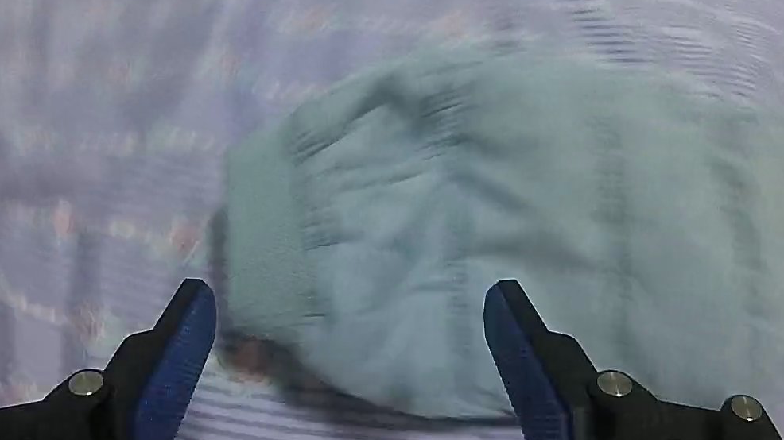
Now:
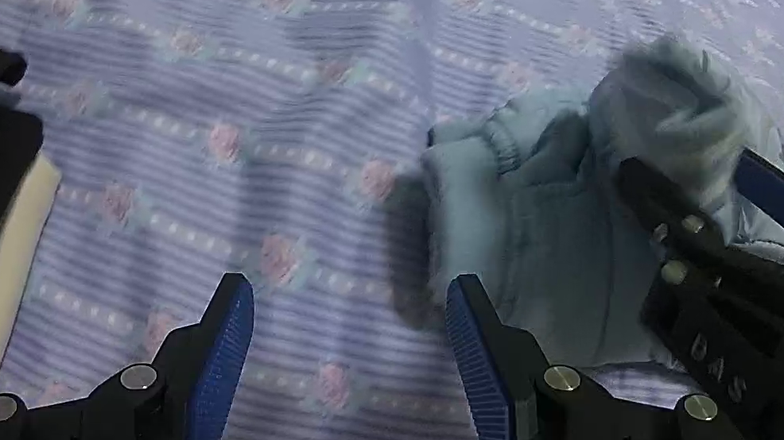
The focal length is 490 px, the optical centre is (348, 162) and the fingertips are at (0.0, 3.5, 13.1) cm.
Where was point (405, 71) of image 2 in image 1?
[214, 121]
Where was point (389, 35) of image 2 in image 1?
[196, 89]
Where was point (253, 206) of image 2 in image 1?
[78, 279]
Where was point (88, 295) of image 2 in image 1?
out of view
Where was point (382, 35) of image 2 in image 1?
[188, 91]
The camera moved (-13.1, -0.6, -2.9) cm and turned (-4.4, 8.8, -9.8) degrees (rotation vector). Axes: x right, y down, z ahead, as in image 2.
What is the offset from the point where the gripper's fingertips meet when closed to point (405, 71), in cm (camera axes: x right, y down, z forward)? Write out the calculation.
Match in image 1: (214, 121)
Lens distortion: small
With the camera's turn undone = (214, 121) rotated by (4.4, -8.8, 9.8) degrees = (140, 49)
Shift in x = 140 - 405 = -265 px
Pixels from centre = 140 - 348 = -208 px
Depth = (focal length * move right - pixels from centre * move ahead) / shift = (490 * (-13.1) - (-208) * (-2.9)) / (-265) = (-6419 - 603.2) / (-265) = -7022.2 / (-265) = 26.5 cm
Right of the camera = (x - centre x) * depth / focal length = (405 - 348) * 26.5 / 490 = 3.1 cm
Down from the camera = (y - centre y) * depth / focal length = (71 - 162) * 26.5 / 490 = -4.9 cm
From the fingertips = (right, down, depth) - fingertips = (3.1, -4.9, 26.5) - (0.0, 3.5, 13.1) = (3.1, -8.4, 13.4) cm
Between the fingers? no
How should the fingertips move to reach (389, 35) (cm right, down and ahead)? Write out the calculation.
Match in image 1: (196, 89)
Lens distortion: small
With the camera's turn undone = (196, 89) rotated by (4.4, -8.8, 9.8) degrees = (125, 11)
Shift in x = 125 - 389 = -264 px
Pixels from centre = 125 - 348 = -223 px
Depth = (focal length * move right - pixels from centre * move ahead) / shift = (490 * (-13.1) - (-223) * (-2.9)) / (-264) = (-6419 - 646.7) / (-264) = -7065.7 / (-264) = 26.8 cm
Right of the camera ≈ 2.3 cm
Down from the camera ≈ -7.1 cm
From the fingertips = (right, down, depth) - fingertips = (2.3, -7.1, 26.8) - (0.0, 3.5, 13.1) = (2.3, -10.6, 13.7) cm
Between the fingers? no
